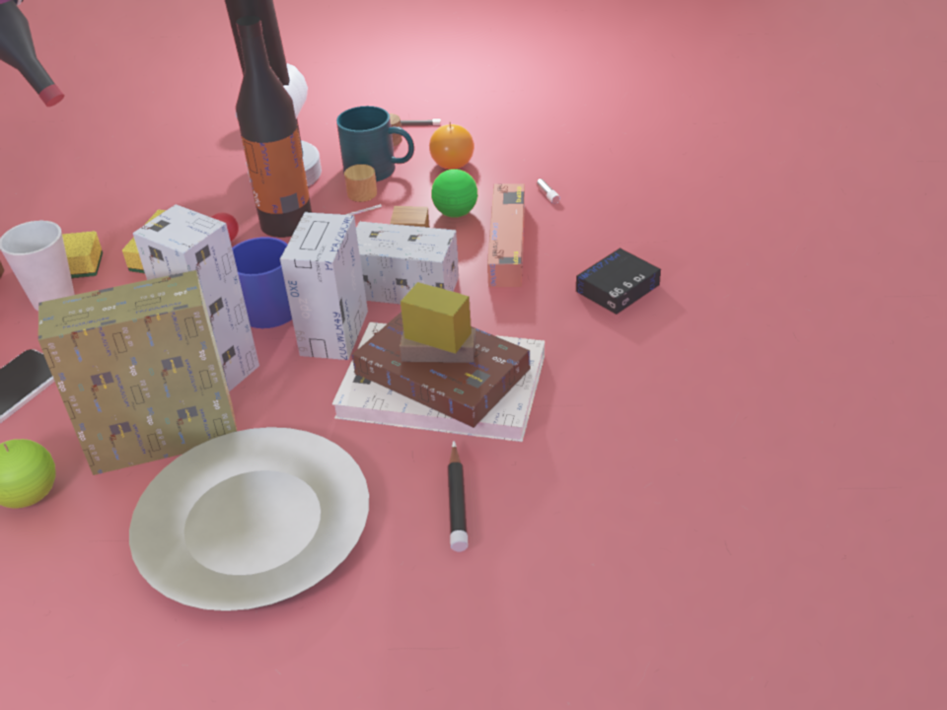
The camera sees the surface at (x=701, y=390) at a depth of 4.0 feet.
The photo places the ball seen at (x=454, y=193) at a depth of 4.9 feet.
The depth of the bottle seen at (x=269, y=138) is 4.6 feet.
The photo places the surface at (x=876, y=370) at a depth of 4.1 feet.
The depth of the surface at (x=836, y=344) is 4.2 feet.
